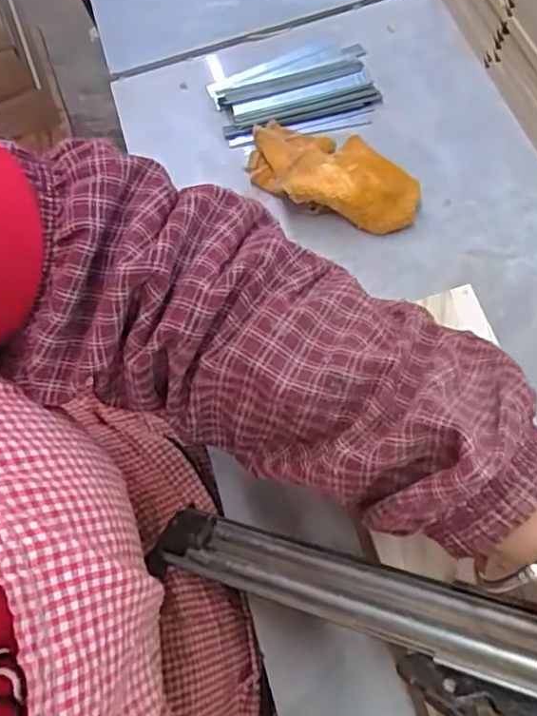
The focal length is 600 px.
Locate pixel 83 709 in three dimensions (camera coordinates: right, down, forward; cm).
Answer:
(-4.9, 9.4, 17.6)

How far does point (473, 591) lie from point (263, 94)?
39.8cm

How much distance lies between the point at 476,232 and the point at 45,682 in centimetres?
37.6

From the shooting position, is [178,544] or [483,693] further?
[178,544]

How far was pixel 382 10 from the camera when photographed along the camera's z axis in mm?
510

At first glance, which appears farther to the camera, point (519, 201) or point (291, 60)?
point (291, 60)

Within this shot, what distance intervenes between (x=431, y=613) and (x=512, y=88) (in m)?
0.400

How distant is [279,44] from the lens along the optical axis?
518mm

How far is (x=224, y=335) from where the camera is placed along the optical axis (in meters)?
0.222

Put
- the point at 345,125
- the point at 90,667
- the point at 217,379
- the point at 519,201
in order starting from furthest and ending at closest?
the point at 345,125, the point at 519,201, the point at 217,379, the point at 90,667

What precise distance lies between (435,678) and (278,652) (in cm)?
13.1

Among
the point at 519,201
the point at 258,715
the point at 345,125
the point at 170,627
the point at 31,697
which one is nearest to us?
the point at 31,697

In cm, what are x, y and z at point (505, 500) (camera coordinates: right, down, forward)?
(7.9, 4.7, 19.8)

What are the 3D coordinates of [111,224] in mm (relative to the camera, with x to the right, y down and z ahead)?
(-58, -50, 227)

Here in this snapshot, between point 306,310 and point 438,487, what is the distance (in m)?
0.078

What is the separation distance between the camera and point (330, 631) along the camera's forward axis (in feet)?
1.140

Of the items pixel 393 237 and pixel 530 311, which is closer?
pixel 530 311

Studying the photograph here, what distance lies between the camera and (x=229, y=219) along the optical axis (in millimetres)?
232

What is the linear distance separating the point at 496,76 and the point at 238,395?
0.392m

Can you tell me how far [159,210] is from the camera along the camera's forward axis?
223mm

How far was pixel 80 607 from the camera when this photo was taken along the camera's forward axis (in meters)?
0.184

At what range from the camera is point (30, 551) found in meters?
0.176

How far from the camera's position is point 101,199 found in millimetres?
215
